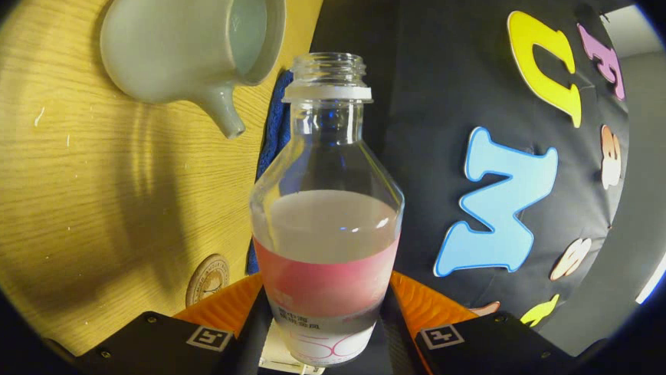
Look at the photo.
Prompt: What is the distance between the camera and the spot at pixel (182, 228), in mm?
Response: 186 mm.

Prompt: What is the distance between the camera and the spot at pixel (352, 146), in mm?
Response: 78 mm.

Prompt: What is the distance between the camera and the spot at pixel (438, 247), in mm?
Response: 515 mm.

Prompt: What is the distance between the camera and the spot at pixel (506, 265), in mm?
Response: 524 mm.

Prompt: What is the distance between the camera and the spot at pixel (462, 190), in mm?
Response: 471 mm.

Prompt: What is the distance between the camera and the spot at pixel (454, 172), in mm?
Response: 461 mm.

